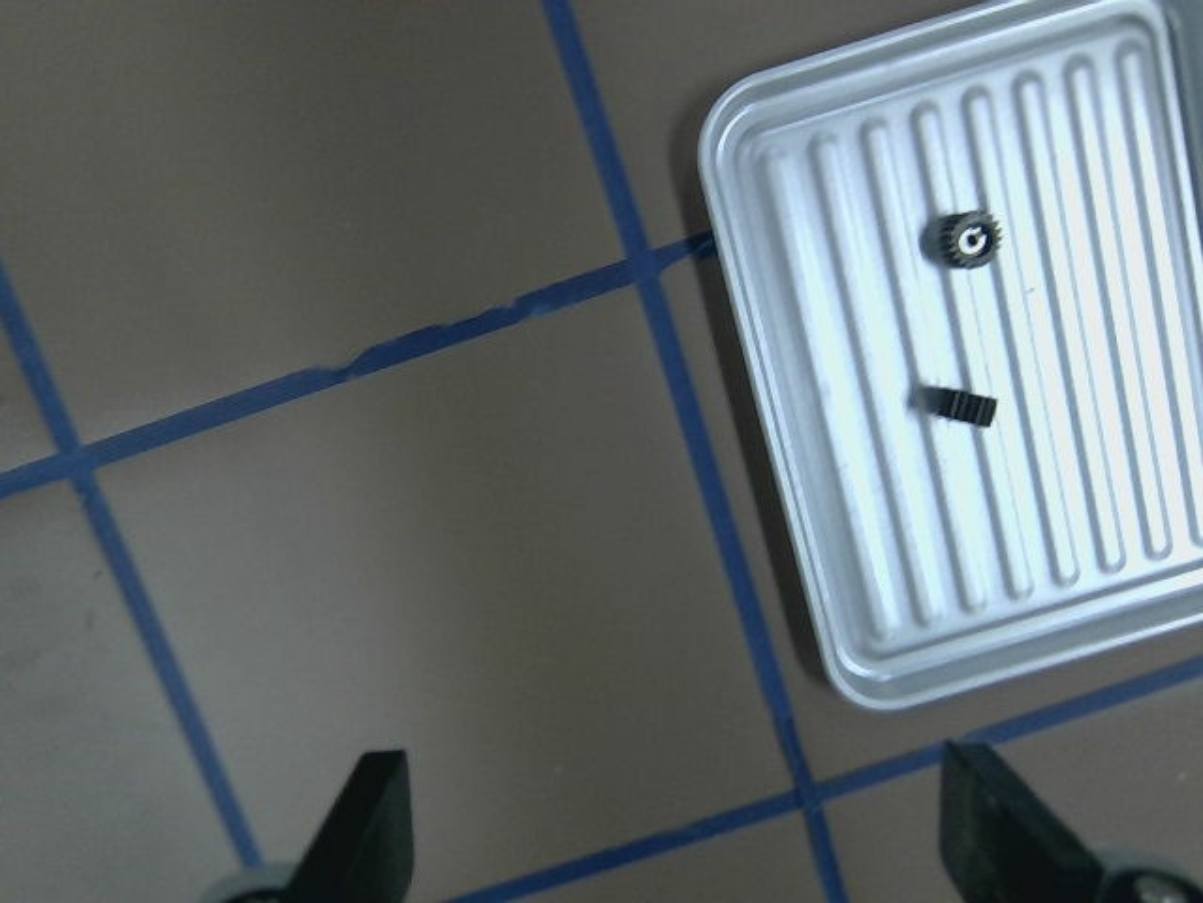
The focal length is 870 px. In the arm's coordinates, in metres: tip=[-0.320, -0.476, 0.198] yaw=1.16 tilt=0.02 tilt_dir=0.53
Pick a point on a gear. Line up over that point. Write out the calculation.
Gear: pixel (968, 237)
Where the gripper would land: (626, 528)
Error right in the image ≈ 0.135 m
Error up in the image ≈ 0.116 m
Image right, in the arm's axes = (cos(yaw), sin(yaw)) = (cos(1.16), sin(1.16)) = (0.399, 0.917)
Image up, in the arm's axes = (-sin(yaw), cos(yaw)) = (-0.917, 0.399)
Move = error right * image right + error up * image up = 0.135 * (0.399, 0.917) + 0.116 * (-0.917, 0.399) = (-0.053, 0.170) m
Target = tip + move = (-0.320, -0.476) + (-0.053, 0.170) = (-0.373, -0.306) m
Distance to move = sqrt((-0.053)^2 + 0.170^2) = 0.178 m
Lined up before the move (within 0.02 m)? 0.178 >= 0.02, so no
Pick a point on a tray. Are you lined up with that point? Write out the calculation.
Tray: pixel (865, 546)
Where the gripper would land: (626, 528)
Error right in the image ≈ 0.100 m
Error up in the image ≈ -0.010 m
Image right, in the arm's axes = (cos(yaw), sin(yaw)) = (cos(1.16), sin(1.16)) = (0.399, 0.917)
Image up, in the arm's axes = (-sin(yaw), cos(yaw)) = (-0.917, 0.399)
Move = error right * image right + error up * image up = 0.100 * (0.399, 0.917) + (-0.010) * (-0.917, 0.399) = (0.049, 0.088) m
Target = tip + move = (-0.320, -0.476) + (0.049, 0.088) = (-0.271, -0.388) m
Distance to move = sqrt(0.049^2 + 0.088^2) = 0.101 m
Lined up (within 0.02 m)? 0.101 >= 0.02, so no
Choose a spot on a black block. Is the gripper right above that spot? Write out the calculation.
Black block: pixel (959, 403)
Where the gripper would land: (626, 528)
Error right in the image ≈ 0.134 m
Error up in the image ≈ 0.051 m
Image right, in the arm's axes = (cos(yaw), sin(yaw)) = (cos(1.16), sin(1.16)) = (0.399, 0.917)
Image up, in the arm's axes = (-sin(yaw), cos(yaw)) = (-0.917, 0.399)
Move = error right * image right + error up * image up = 0.134 * (0.399, 0.917) + 0.051 * (-0.917, 0.399) = (0.007, 0.143) m
Target = tip + move = (-0.320, -0.476) + (0.007, 0.143) = (-0.313, -0.333) m
Distance to move = sqrt(0.007^2 + 0.143^2) = 0.143 m
Lined up (within 0.02 m)? 0.143 >= 0.02, so no
